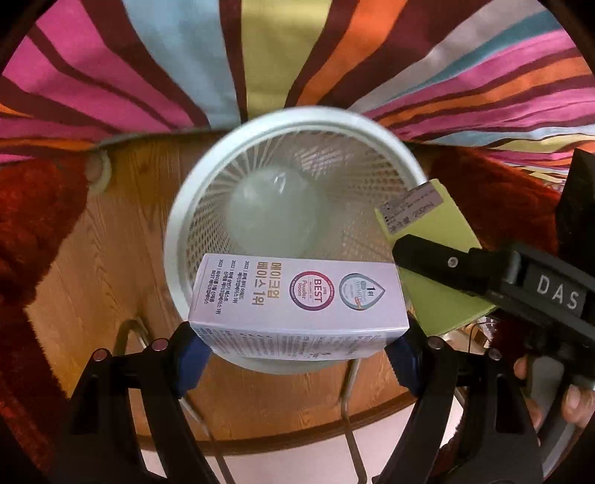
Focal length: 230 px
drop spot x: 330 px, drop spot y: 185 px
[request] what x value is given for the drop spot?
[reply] 330 px
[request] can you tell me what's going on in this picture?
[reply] a black gripper is holding a pale printed box above a white mesh basket on a wooden surface, with a yellow-green box beside it and colorful striped fabric nearby.
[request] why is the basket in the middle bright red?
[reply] it's not red, the basket is white.
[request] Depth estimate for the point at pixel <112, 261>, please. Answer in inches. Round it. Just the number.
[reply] 13
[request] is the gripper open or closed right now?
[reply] it's partly open, with its jaws closed around a box.
